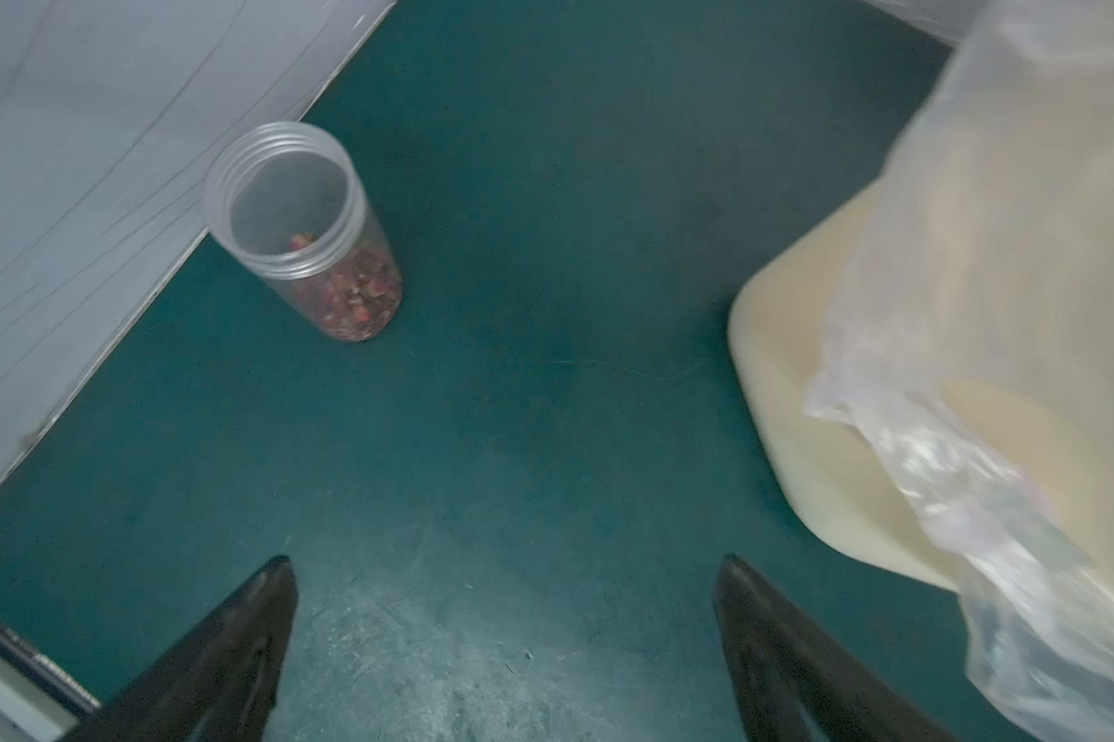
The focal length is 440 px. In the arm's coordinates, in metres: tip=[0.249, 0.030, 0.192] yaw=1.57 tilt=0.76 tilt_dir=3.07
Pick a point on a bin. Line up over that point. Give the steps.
Bin: at (830, 365)
Going straight down, the gripper lands at: (481, 515)
Error right in the image ≈ 0.125 m
Error up in the image ≈ 0.058 m
Image right, in the arm's axes = (cos(yaw), sin(yaw)) = (cos(1.57), sin(1.57)) = (0.001, 1.000)
Image up, in the arm's axes = (-sin(yaw), cos(yaw)) = (-1.000, 0.001)
Move = error right × image right + error up × image up = 0.125 × (0.001, 1.000) + 0.058 × (-1.000, 0.001) = (-0.058, 0.125) m
Target = tip + move = (0.249, 0.030) + (-0.058, 0.125) = (0.191, 0.155) m
Distance to move = √((-0.058)² + 0.125²) = 0.138 m
Lined up before the move (within 0.02 m)? 0.138 ≥ 0.02, so no
